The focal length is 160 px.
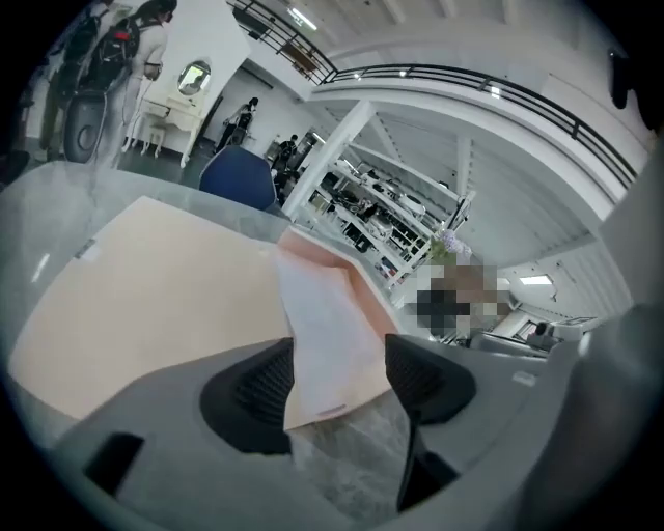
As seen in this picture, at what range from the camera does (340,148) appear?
7.049 ft

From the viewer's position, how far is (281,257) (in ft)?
1.037

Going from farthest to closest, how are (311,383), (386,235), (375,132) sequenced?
(375,132), (386,235), (311,383)

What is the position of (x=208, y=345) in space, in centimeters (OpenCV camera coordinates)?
(-12.6, 8.2, 11.9)

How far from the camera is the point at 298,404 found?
12.7cm

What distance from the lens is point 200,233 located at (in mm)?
213

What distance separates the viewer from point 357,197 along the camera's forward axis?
2.210m

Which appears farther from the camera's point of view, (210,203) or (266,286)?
(210,203)

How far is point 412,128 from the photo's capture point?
2.087m

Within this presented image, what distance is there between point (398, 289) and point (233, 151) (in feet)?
3.393

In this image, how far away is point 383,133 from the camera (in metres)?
2.784

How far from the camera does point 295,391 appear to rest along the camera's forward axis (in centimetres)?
13.7

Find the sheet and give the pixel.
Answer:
(323, 312)

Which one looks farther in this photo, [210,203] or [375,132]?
[375,132]

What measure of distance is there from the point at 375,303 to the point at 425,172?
4259 millimetres

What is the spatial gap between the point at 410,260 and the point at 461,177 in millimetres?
2070

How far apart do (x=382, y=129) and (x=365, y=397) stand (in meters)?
4.090

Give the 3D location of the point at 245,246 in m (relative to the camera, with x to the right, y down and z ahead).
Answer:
(-0.170, -0.032, 0.271)
